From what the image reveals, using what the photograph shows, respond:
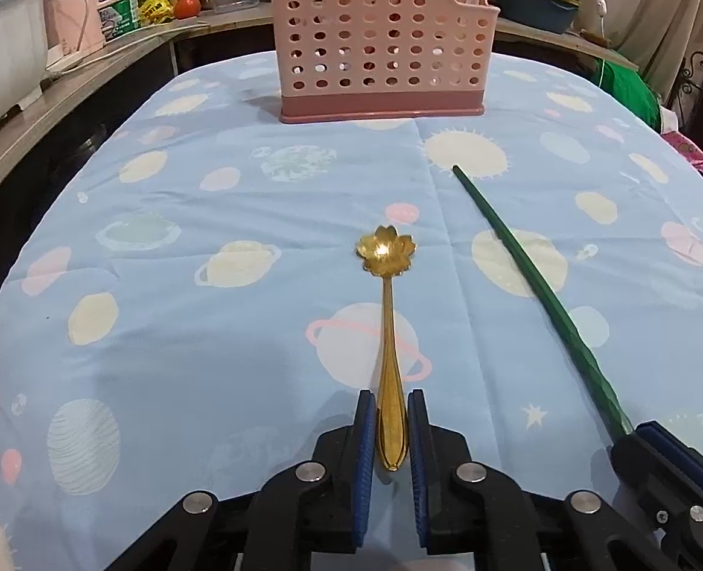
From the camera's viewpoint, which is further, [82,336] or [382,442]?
[82,336]

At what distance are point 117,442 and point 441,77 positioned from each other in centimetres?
33.2

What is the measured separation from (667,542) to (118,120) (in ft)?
2.79

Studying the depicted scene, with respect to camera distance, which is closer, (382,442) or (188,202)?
(382,442)

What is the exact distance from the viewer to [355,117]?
0.29 meters

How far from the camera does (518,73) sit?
419mm

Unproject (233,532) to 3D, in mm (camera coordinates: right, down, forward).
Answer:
(-27, 52, 64)

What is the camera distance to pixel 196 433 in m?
0.13

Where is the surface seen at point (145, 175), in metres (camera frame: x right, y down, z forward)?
(-0.165, -0.088, 0.254)

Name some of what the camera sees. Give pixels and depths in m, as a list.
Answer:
- gold flower-bowl spoon (388,335): 0.154 m
- planet-print tablecloth (208,305): 0.169 m

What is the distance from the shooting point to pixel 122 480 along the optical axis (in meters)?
0.11

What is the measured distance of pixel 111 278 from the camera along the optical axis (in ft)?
0.60

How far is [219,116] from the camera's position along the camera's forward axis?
0.32m

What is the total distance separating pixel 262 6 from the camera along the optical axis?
2.411ft

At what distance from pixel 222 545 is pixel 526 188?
25.0cm

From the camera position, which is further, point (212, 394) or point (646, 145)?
point (646, 145)

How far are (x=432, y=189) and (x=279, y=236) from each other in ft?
0.32

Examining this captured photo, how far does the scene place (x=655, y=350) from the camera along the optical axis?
14.0 centimetres
